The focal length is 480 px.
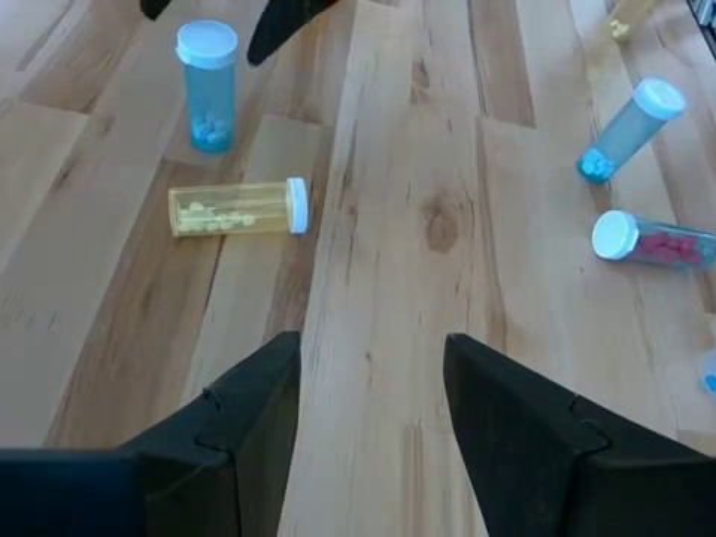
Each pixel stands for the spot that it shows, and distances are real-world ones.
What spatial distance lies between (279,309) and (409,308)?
0.064 meters

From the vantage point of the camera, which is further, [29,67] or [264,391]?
[29,67]

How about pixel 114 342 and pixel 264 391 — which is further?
pixel 114 342

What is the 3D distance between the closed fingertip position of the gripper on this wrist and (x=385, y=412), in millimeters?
110

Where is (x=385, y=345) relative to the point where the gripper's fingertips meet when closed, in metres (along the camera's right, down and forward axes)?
(0.007, 0.016, 0.117)

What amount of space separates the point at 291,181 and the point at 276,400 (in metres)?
0.173

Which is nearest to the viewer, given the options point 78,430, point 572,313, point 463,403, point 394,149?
point 463,403

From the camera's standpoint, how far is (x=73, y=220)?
22.3cm

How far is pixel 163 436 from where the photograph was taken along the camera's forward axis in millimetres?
60

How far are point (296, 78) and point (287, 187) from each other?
0.350 feet

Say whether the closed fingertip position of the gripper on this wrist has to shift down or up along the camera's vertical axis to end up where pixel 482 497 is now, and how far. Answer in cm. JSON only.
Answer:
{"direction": "down", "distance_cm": 2.1}

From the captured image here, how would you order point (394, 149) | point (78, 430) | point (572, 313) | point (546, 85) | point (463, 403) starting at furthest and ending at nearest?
1. point (546, 85)
2. point (394, 149)
3. point (572, 313)
4. point (78, 430)
5. point (463, 403)

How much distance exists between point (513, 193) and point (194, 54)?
19.4 centimetres

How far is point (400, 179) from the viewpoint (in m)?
0.282

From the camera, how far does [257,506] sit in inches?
2.57

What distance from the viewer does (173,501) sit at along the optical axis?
37 millimetres

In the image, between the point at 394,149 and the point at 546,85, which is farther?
the point at 546,85

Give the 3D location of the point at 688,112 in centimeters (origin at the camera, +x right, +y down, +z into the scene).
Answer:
(25.7, -12.1, 38.5)

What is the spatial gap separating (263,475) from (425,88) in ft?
1.013

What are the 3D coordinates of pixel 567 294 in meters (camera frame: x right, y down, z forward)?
(0.113, 0.014, 0.266)

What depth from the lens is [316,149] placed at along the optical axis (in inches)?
11.01

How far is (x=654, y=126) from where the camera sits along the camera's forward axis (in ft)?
0.900

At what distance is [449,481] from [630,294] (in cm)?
15.5

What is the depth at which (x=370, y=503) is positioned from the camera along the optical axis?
191 mm

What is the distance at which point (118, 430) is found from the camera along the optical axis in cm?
18.3

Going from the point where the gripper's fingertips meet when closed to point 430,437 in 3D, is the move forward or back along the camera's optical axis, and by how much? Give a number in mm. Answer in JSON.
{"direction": "forward", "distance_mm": 100}

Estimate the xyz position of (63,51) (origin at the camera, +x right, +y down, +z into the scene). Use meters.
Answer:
(-0.174, -0.128, 0.276)
